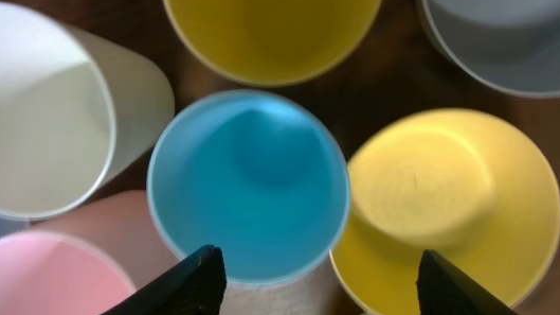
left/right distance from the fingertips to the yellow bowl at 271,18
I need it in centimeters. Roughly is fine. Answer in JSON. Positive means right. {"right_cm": -3}
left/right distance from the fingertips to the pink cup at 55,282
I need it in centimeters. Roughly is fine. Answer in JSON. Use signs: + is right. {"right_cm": -14}
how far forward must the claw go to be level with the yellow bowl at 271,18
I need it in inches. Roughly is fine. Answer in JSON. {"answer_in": 5}
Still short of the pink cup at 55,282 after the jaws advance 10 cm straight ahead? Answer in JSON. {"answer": false}
